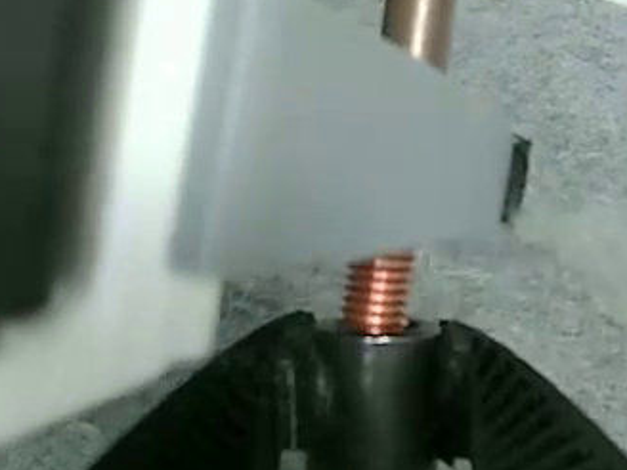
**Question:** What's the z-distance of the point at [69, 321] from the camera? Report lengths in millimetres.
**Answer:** The point at [69, 321] sits about 65 mm away.

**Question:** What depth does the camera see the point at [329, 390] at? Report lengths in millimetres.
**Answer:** Close to 123 mm.

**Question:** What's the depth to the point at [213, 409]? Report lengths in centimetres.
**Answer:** Maybe 10.8 cm.

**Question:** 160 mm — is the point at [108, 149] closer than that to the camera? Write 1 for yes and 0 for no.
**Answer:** 1

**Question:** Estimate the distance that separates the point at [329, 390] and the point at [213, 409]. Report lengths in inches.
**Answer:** That's roughly 0.8 in.

